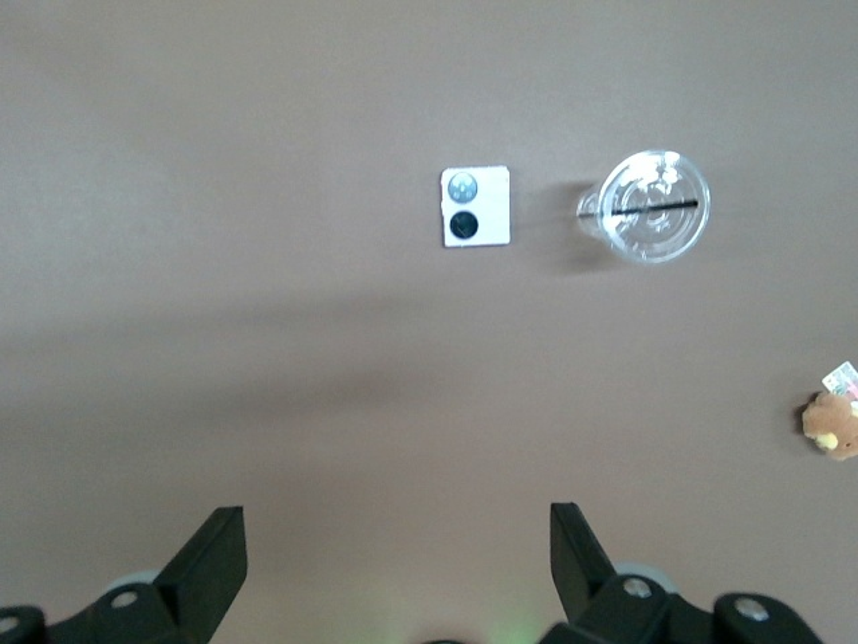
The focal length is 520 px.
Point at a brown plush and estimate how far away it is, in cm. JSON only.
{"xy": [829, 419], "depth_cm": 60.9}
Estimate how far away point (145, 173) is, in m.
0.59
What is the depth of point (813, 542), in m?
0.66
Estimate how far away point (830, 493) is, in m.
0.65
